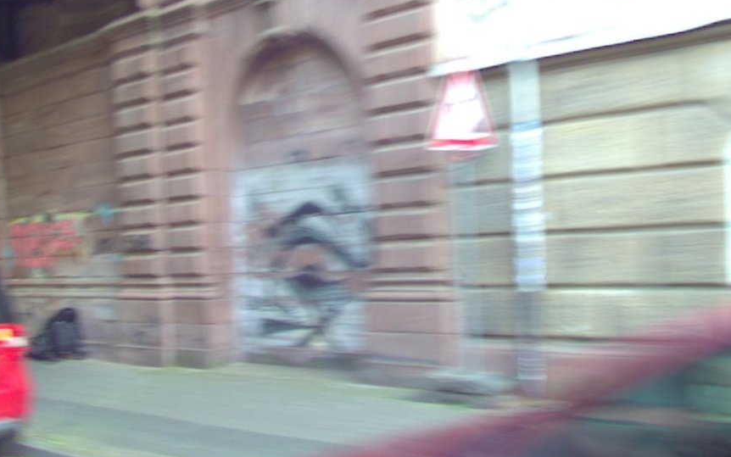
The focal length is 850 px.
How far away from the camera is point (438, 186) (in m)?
7.98

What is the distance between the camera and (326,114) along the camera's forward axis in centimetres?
952

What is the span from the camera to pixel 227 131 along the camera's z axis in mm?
10276

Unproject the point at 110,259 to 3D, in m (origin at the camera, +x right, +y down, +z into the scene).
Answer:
(-3.48, 0.41, 11.39)

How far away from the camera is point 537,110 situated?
754cm

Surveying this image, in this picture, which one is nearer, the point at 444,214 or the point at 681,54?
the point at 681,54

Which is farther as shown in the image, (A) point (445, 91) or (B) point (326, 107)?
(B) point (326, 107)

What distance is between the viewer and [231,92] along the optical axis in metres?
10.1

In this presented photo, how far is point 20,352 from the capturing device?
633 cm

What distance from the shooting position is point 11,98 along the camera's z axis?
1297cm

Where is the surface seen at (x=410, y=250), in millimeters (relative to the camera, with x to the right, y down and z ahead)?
(430, 206, 8143)

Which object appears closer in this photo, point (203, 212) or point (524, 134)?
point (524, 134)

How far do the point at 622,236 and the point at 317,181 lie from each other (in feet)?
12.1

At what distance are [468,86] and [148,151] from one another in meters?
4.93

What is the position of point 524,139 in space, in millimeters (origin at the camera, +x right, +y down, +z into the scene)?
(1380, -753, 7477)

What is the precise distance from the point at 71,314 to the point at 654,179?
26.1 ft

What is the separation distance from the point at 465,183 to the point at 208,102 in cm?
377

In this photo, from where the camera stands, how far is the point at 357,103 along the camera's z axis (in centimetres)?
923

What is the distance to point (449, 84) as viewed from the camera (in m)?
8.07

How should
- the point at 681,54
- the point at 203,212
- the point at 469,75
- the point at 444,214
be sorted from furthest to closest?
the point at 203,212 > the point at 444,214 > the point at 469,75 > the point at 681,54

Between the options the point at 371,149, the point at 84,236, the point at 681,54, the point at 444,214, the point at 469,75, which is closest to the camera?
the point at 681,54

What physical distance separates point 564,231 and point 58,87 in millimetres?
8032

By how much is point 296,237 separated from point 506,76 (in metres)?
3.27
